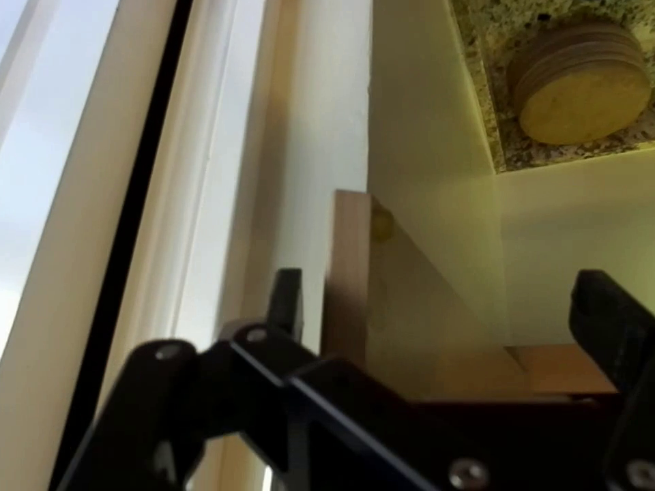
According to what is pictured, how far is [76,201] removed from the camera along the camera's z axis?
23.9 cm

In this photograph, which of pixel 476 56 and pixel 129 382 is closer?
pixel 129 382

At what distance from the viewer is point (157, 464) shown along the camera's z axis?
0.081 meters

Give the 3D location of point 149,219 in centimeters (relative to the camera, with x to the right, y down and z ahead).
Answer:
(-8.8, -1.3, 25.2)

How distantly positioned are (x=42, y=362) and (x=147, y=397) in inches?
5.88

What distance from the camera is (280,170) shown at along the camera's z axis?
0.238 metres

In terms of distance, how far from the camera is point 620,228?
0.747 meters

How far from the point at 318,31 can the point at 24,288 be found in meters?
0.186

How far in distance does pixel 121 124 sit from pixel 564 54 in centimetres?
62.9

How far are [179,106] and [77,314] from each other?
122 millimetres

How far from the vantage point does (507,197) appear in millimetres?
846

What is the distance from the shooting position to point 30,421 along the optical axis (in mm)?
207

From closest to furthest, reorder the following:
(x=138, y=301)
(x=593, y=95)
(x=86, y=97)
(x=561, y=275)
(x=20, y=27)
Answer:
(x=138, y=301) < (x=86, y=97) < (x=20, y=27) < (x=593, y=95) < (x=561, y=275)

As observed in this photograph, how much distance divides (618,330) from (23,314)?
217mm

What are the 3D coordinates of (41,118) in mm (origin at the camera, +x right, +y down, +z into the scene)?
(-147, -65, 264)

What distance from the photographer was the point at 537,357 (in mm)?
442

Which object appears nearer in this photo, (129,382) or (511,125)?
(129,382)

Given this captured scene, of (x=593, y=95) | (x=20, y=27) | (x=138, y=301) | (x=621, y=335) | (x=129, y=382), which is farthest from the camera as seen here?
(x=593, y=95)

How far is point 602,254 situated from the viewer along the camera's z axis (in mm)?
744

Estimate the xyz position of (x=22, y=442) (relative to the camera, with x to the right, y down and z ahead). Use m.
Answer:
(-0.121, 0.078, 0.203)

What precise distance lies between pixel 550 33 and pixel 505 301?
39.6cm

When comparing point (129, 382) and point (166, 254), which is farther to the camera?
point (166, 254)

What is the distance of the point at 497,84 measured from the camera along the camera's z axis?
0.798 metres
